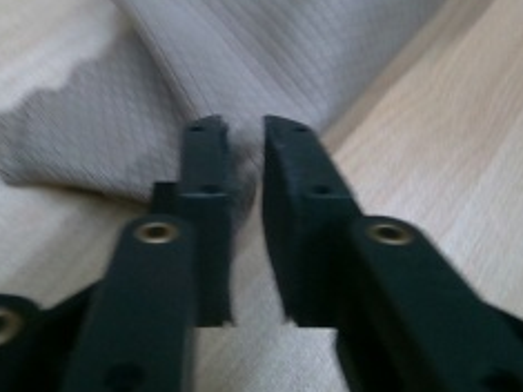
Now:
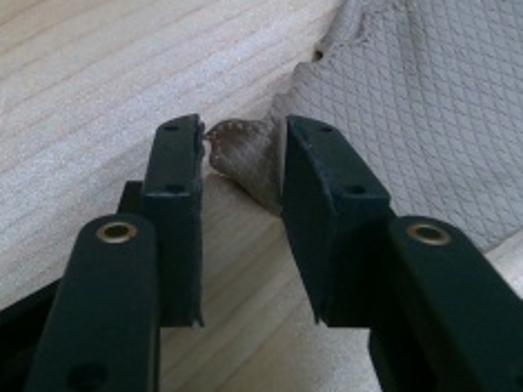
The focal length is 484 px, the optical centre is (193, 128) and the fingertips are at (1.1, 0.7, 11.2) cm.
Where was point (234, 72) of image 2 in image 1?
[22, 81]
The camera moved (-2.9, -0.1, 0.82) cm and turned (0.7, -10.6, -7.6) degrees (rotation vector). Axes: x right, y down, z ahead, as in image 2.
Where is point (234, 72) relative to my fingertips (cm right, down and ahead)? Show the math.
Match in image 1: (22, 81)
Lens distortion: small
Corrected for the turn = (22, 81) rotated by (-0.7, 10.6, 7.6) degrees = (124, 74)
Shift in x = 124 - 234 = -110 px
Pixels from centre = 124 - 193 = -69 px
Depth = (focal length × move right - pixels from centre × move ahead) / shift = (484 × (-2.9) - (-69) × 0.82) / (-110) = (-1403.6 - (-56.58)) / (-110) = -1347.02 / (-110) = 12.2 cm
Right of the camera = (x - centre x) × depth / focal length = (234 - 193) × 12.2 / 484 = 1.0 cm
Down from the camera = (y - centre y) × depth / focal length = (72 - 128) × 12.2 / 484 = -1.4 cm
From the fingertips = (right, down, depth) - fingertips = (1.0, -1.4, 12.2) - (1.1, 0.7, 11.2) = (-0.1, -2.1, 1.0) cm
Would closing now pinch that exact spot? no
